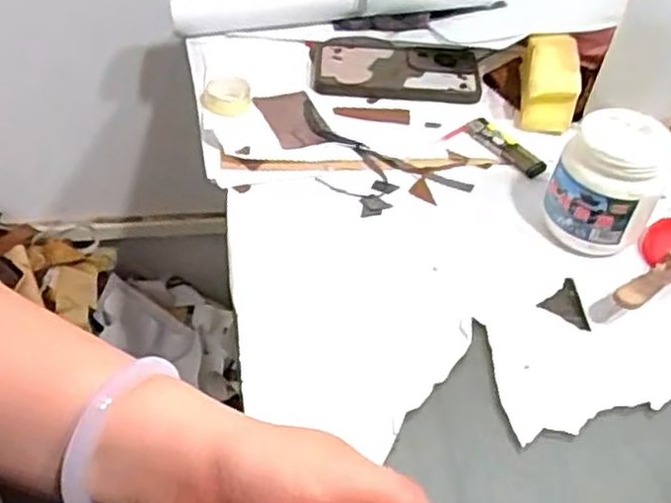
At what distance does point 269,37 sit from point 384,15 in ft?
0.413

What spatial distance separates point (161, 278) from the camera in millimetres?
1107

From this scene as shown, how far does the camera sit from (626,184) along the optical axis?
51.6 centimetres

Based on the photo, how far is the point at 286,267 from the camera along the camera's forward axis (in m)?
0.553

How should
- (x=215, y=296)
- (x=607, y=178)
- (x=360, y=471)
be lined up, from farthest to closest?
(x=215, y=296) → (x=607, y=178) → (x=360, y=471)

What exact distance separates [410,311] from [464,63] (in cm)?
31.8

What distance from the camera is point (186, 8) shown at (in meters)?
0.758

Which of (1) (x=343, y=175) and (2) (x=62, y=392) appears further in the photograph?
(1) (x=343, y=175)

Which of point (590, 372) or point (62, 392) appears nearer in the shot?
point (62, 392)

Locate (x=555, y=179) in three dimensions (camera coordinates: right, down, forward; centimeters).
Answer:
(17.1, -5.7, 57.0)

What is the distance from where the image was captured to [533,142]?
0.687 meters

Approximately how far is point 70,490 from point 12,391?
5.6cm

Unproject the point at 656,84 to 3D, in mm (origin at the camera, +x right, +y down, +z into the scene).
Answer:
(281, -146, 641)

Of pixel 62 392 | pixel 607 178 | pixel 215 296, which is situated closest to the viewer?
pixel 62 392

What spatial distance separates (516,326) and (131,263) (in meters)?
0.732

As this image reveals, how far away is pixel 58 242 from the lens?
100.0 centimetres

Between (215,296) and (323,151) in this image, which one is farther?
(215,296)

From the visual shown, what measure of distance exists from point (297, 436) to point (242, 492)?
0.036 meters

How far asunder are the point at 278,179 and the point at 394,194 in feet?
0.324

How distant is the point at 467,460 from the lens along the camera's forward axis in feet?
1.477

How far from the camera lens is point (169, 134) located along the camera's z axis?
0.917 meters

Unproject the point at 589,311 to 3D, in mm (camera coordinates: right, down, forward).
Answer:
(182, 43, 524)

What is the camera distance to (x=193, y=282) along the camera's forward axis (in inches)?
44.77
